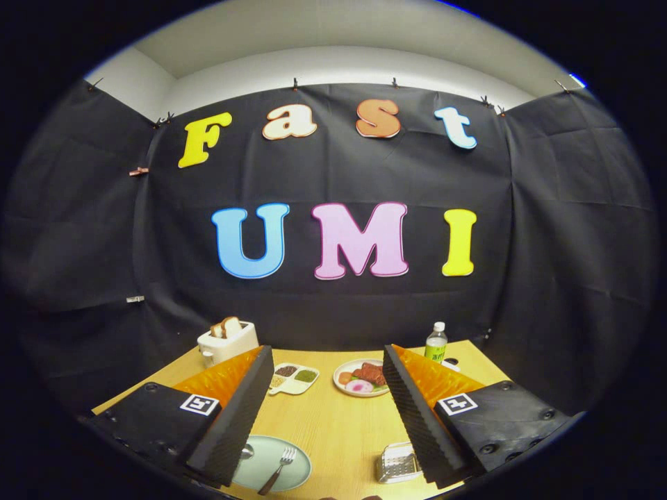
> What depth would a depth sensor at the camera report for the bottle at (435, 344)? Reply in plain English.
The bottle at (435, 344) has a depth from the camera of 20.7 in.
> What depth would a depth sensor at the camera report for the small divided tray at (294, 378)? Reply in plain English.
The small divided tray at (294, 378) has a depth from the camera of 23.0 in.
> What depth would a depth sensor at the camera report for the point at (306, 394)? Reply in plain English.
The point at (306, 394) has a depth from the camera of 20.3 in.
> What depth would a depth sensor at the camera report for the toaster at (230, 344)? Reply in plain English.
The toaster at (230, 344) has a depth from the camera of 22.9 in.
